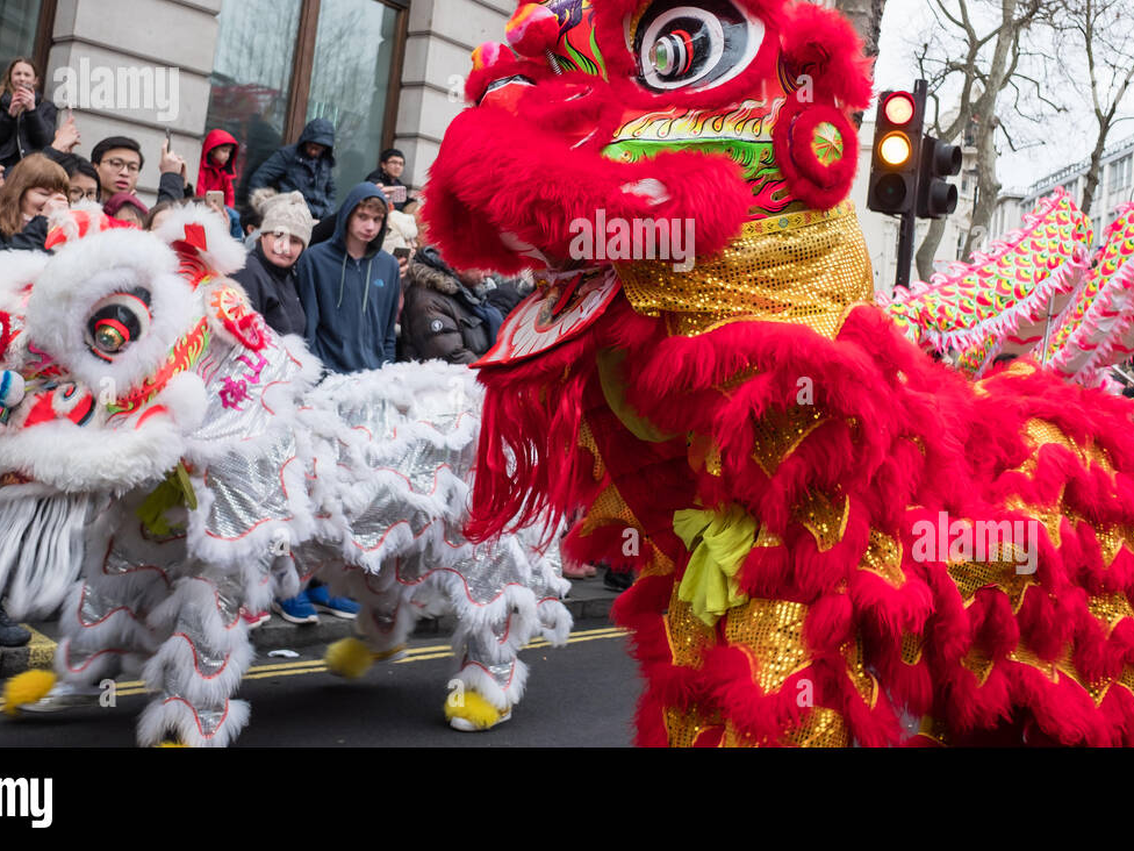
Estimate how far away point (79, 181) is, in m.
5.641
